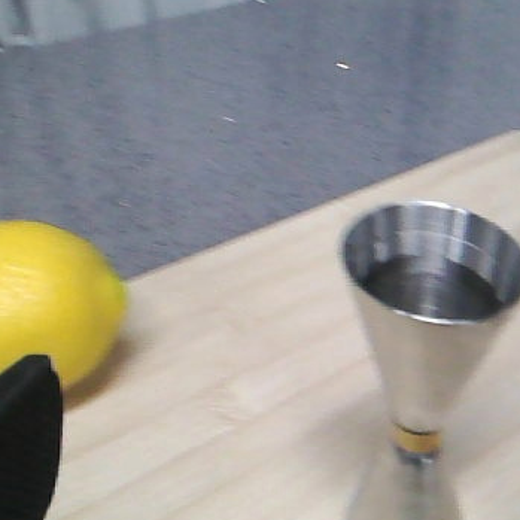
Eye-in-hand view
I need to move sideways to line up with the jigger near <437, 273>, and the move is 0.037 m right.
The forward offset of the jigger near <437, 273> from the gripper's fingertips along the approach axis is 0.088 m.
